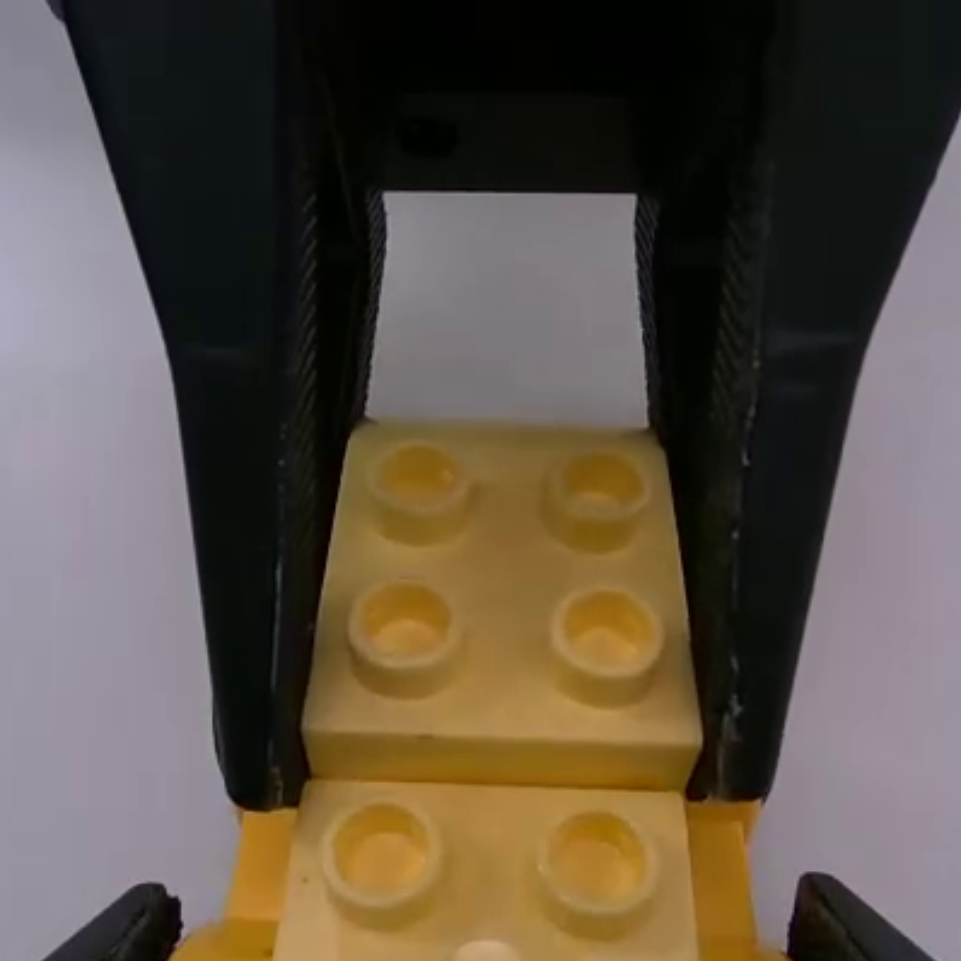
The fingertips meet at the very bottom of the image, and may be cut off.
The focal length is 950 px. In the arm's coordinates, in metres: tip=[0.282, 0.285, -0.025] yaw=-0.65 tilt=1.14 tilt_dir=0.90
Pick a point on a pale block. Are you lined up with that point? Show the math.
Pale block: at (503, 595)
Where the gripper would land if lowered vertically: (485, 937)
Offset right in the image ~ 0.000 m
Offset up in the image ~ 0.019 m
Image right, in the arm's axes = (cos(yaw), sin(yaw)) = (cos(-0.65), sin(-0.65)) = (0.796, -0.605)
Image up, in the arm's axes = (-sin(yaw), cos(yaw)) = (0.605, 0.796)
Move = offset right * image right + offset up * image up = 0.000 * (0.796, -0.605) + 0.019 * (0.605, 0.796) = (0.011, 0.015) m
Goal = tip + move = (0.282, 0.285) + (0.011, 0.015) = (0.293, 0.300) m
Distance to move = sqrt(0.011**2 + 0.015**2) = 0.019 m
Lined up (within 0.02 m)? 0.019 < 0.02, so yes
